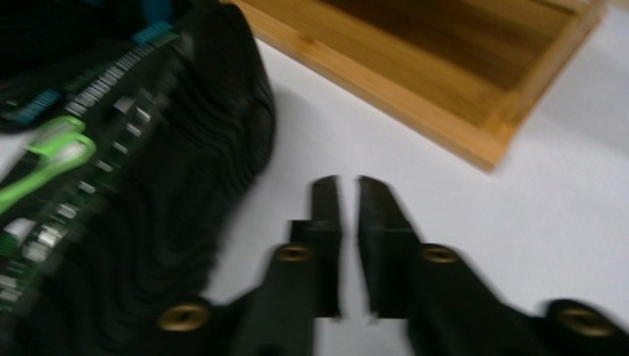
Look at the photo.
depth check: the point at (214,244) beyond the point at (496,147)? (yes/no) no
camera to the point at (303,25) distance pls
A rough figure will do. Spell it out. two hundred seventy-one millimetres
What is the Euclidean distance between the point at (496,147) and the point at (303,25)? A rough figure will do. Spell it out. one hundred seventy-nine millimetres
Which of the point at (212,273) and the point at (371,150) is the camera farther from? the point at (371,150)
How much is the distance from the point at (143,116) to the point at (212,273)? A rough figure will do. Spell it out. eighty-five millimetres
Under 100 millimetres from the camera, the point at (353,137)? (yes/no) no
How far from the camera would you say the point at (143,116) is? A rough figure will do. Spell it out. one hundred fourteen millimetres
